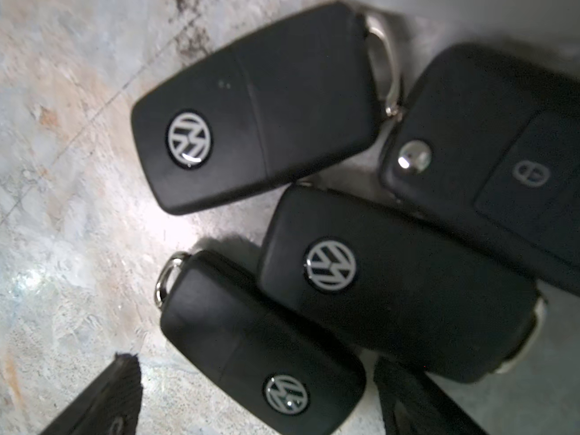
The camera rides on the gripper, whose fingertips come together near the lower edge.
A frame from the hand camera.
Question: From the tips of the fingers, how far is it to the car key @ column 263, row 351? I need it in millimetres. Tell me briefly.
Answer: Something like 23 mm.

